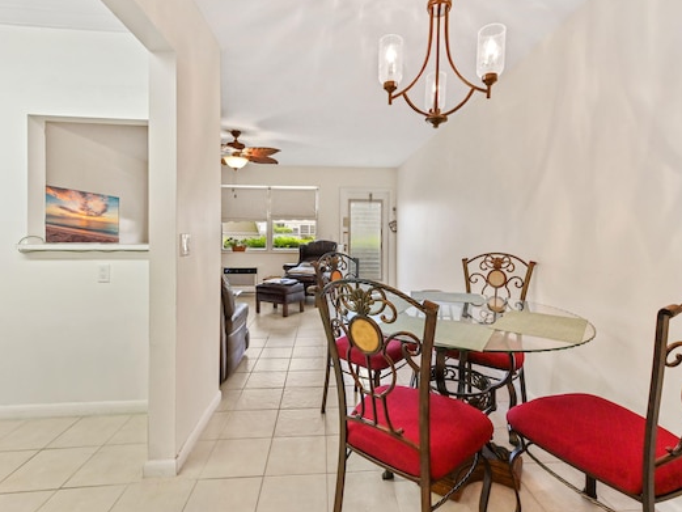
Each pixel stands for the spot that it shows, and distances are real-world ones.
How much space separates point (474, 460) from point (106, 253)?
2.35 m

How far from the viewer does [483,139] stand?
2998mm

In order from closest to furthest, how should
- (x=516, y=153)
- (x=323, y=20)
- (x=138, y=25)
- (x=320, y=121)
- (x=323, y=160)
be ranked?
(x=138, y=25), (x=323, y=20), (x=516, y=153), (x=320, y=121), (x=323, y=160)

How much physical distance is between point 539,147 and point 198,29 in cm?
219

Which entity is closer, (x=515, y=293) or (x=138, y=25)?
(x=138, y=25)

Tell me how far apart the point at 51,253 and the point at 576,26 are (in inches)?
133

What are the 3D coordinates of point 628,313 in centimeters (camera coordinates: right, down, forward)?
(137, 27, 165)

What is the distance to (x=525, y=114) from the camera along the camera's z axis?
239 cm

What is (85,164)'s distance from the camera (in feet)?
7.62

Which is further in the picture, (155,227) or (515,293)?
(515,293)

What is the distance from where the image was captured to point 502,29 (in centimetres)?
144

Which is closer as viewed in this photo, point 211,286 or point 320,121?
point 211,286

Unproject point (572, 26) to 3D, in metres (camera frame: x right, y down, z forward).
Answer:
(1.32, -1.30, 1.95)

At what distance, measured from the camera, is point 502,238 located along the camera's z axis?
2747 mm

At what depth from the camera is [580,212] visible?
6.34ft

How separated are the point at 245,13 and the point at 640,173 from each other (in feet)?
7.25

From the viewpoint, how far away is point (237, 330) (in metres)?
3.05

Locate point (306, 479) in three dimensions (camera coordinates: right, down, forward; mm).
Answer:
(-167, 1098, 1744)

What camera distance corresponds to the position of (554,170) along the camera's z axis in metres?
2.13

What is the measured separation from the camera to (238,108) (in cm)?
346

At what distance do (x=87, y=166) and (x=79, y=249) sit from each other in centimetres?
57

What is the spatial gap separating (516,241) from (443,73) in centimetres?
140

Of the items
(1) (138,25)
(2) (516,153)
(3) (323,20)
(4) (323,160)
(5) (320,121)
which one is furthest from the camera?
(4) (323,160)
